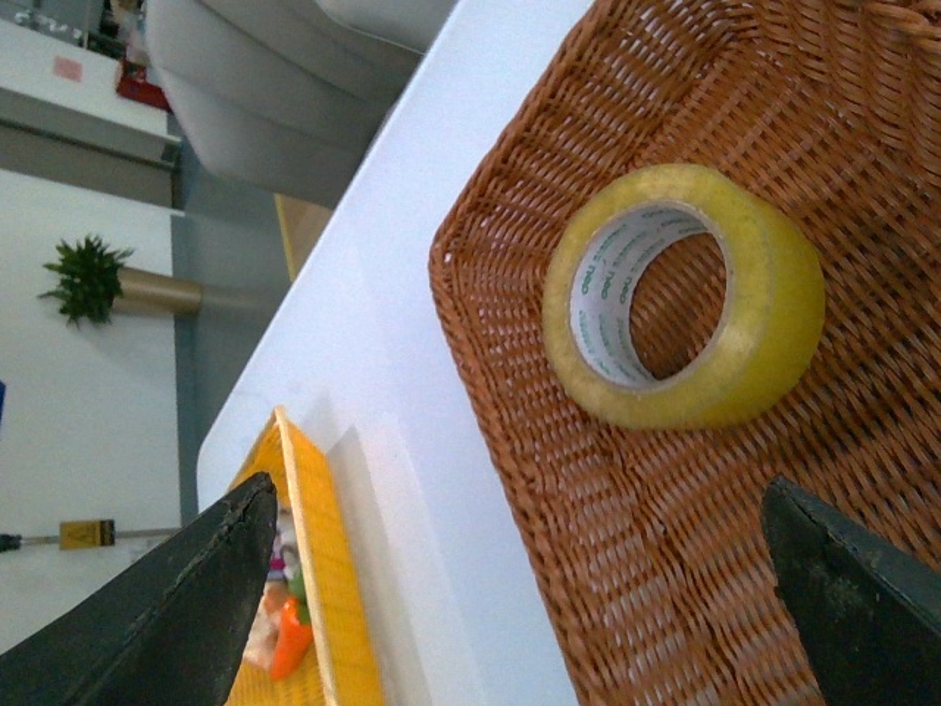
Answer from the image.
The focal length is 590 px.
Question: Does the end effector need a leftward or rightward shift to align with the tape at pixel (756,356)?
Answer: right

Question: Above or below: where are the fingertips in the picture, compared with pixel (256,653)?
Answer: above

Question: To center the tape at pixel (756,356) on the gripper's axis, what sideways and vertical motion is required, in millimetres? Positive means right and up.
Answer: (95, -35)

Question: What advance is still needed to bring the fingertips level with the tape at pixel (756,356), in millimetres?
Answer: 107

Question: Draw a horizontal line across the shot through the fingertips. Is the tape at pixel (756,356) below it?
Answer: no

